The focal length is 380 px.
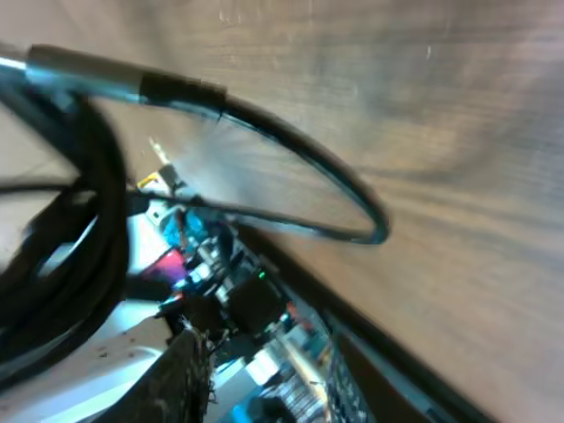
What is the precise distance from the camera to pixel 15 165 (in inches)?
31.42

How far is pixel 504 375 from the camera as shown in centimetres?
19.3

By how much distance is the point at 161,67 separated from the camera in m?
0.39

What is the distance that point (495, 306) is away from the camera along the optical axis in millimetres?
162

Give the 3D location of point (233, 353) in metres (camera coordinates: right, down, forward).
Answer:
(-0.055, 0.159, 0.427)

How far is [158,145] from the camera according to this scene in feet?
2.95

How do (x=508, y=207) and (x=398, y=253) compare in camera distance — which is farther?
(x=398, y=253)

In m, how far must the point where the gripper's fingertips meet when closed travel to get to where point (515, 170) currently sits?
0.09

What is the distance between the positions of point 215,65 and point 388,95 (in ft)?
0.51

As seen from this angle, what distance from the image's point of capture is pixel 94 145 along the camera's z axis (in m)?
0.12

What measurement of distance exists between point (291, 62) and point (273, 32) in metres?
0.02

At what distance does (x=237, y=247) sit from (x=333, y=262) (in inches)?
8.98

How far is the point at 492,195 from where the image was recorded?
12.5 cm

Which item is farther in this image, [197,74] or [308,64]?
[197,74]

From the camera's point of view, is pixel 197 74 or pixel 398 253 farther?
pixel 197 74

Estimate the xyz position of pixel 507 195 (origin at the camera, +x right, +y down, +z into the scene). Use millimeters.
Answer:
(70, -5, 119)

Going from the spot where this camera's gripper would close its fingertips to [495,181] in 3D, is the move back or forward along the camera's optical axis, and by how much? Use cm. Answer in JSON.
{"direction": "forward", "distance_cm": 2.5}

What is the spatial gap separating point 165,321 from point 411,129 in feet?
1.14

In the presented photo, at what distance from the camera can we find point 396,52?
0.393ft

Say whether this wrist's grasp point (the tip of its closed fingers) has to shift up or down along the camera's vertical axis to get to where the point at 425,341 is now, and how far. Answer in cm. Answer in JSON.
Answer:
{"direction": "down", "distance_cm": 5.1}

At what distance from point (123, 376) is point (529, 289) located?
1.191ft

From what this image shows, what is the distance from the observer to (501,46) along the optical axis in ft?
0.30

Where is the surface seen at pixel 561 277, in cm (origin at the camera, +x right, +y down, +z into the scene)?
(8.9, 2.1, 12.3)

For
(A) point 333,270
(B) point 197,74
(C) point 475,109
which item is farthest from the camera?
(A) point 333,270

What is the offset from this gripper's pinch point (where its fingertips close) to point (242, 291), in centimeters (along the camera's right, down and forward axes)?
(-4.3, 5.8, 34.4)

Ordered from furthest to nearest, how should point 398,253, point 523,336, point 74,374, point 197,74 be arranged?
point 74,374 > point 197,74 > point 398,253 > point 523,336

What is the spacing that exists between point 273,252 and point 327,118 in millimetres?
296
